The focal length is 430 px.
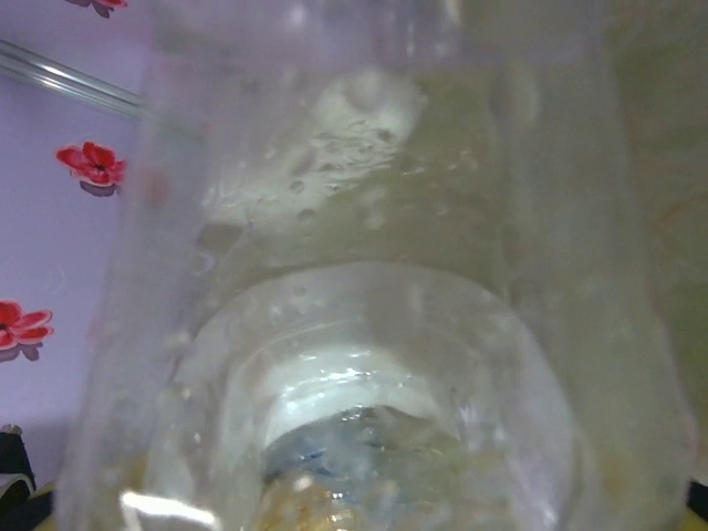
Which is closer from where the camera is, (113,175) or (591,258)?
(591,258)

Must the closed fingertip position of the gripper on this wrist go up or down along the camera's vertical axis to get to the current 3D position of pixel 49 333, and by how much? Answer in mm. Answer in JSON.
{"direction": "down", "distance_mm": 61}

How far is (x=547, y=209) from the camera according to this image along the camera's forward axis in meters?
0.256

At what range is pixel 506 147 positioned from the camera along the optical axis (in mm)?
283

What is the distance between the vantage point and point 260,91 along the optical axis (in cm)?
36.5

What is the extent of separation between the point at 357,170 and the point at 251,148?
0.093m

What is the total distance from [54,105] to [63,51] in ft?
0.275

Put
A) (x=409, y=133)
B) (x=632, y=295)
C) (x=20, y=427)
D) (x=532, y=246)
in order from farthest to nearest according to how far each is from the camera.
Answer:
(x=20, y=427), (x=409, y=133), (x=532, y=246), (x=632, y=295)

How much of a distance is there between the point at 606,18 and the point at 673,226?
0.434 ft

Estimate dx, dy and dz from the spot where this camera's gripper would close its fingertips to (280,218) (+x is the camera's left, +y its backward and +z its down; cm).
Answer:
(5.7, -22.0, -7.1)

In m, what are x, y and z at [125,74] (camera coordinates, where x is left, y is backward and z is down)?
(0.362, -0.667, -0.300)

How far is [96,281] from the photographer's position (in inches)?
26.24

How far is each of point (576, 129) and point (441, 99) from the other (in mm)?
105

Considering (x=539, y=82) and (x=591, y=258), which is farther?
(x=539, y=82)

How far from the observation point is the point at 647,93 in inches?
8.79

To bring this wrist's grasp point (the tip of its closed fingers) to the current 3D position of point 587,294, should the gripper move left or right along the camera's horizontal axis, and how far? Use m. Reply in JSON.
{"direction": "right", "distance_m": 0.122}

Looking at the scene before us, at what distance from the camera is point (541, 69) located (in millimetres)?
274

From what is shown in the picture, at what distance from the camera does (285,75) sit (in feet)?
1.181

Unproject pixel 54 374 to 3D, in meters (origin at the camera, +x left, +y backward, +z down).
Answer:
(0.436, -0.614, 0.156)

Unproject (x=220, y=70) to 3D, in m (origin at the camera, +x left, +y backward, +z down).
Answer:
(0.126, -0.394, -0.180)

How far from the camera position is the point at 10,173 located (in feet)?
2.010

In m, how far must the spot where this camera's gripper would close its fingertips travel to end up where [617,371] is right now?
0.175

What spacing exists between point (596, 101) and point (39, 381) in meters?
0.733

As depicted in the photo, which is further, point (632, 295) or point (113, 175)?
point (113, 175)

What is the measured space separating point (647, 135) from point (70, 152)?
0.753m

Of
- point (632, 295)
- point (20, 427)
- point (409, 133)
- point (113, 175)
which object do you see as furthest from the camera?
point (113, 175)

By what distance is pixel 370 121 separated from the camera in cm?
32.6
